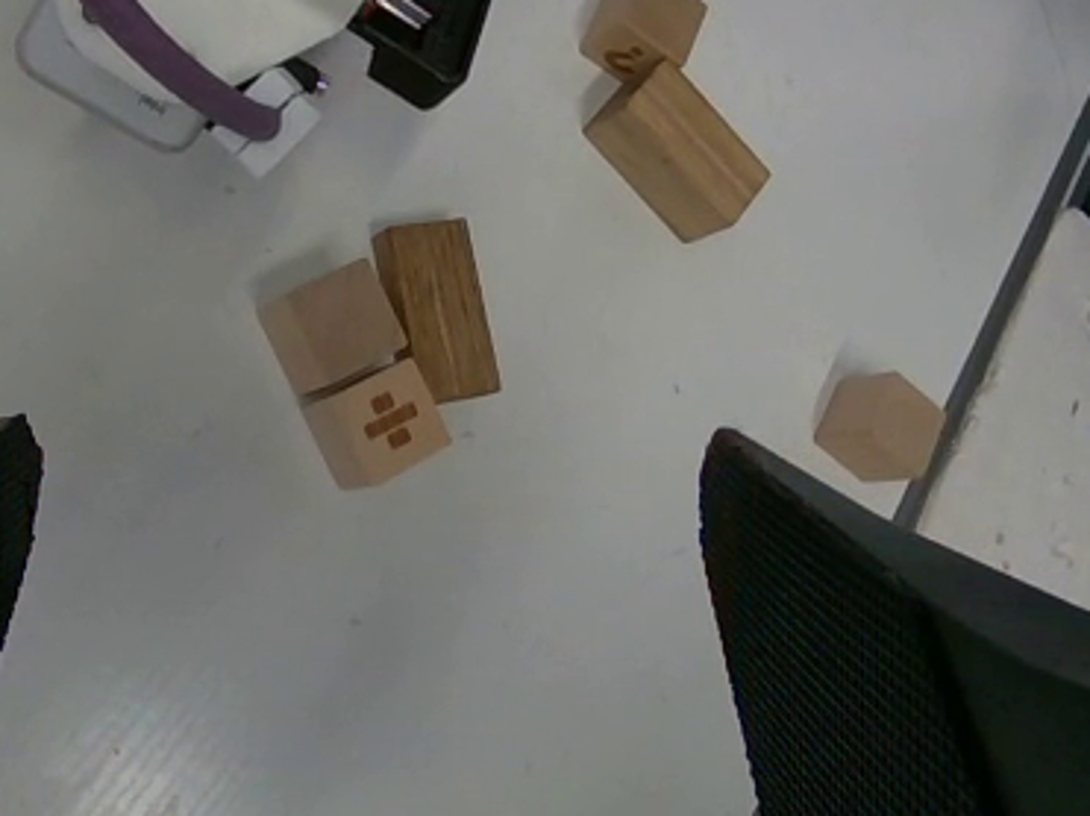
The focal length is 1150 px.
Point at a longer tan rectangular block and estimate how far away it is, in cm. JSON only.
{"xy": [662, 136], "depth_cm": 40.6}
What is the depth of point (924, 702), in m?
0.08
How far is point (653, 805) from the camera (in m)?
0.39
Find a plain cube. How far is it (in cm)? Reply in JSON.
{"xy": [336, 327], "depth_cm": 34.8}
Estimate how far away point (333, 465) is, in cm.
36.2
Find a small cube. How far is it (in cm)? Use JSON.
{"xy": [876, 430], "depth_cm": 43.3}
